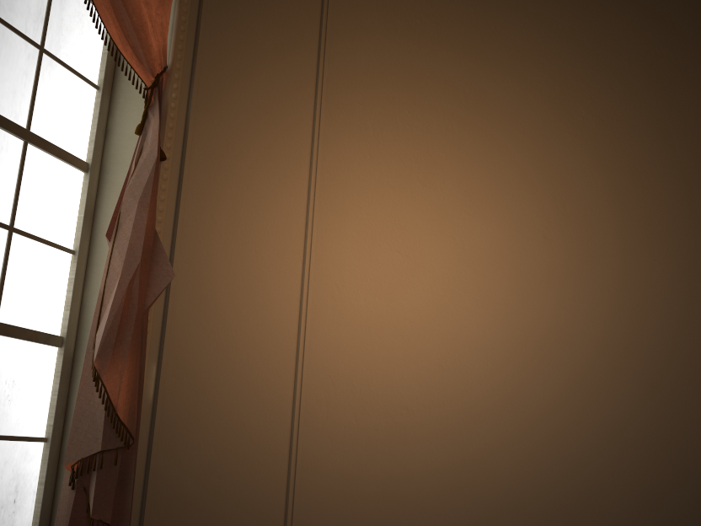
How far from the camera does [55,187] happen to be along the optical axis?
2552 mm

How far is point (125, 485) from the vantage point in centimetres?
231

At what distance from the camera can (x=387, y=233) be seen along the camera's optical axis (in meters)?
3.50

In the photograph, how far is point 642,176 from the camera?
4209 mm

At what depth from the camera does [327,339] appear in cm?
318

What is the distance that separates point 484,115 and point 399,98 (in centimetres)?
55

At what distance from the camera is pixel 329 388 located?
3.14 m

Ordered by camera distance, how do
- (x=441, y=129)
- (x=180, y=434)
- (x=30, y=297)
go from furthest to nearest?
(x=441, y=129), (x=180, y=434), (x=30, y=297)

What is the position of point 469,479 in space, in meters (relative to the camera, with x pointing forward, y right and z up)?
(3.48, 0.56, -1.02)

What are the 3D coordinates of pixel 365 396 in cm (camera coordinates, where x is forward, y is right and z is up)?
(326, 7, -58)

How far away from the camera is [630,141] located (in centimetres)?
425

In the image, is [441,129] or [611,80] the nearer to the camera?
[441,129]

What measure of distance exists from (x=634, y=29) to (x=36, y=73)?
3443mm

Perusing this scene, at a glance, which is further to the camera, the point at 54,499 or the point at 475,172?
the point at 475,172

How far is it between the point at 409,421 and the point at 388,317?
1.57ft

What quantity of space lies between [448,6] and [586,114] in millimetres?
1002

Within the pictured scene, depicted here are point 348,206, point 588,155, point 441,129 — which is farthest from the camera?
point 588,155

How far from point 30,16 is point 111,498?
1.56m

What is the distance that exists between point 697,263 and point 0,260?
350 cm

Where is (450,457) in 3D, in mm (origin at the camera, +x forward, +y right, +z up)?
(3453, 466, -906)

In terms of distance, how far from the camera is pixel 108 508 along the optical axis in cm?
225

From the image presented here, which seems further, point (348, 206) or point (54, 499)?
point (348, 206)

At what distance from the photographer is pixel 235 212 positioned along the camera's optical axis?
292 centimetres
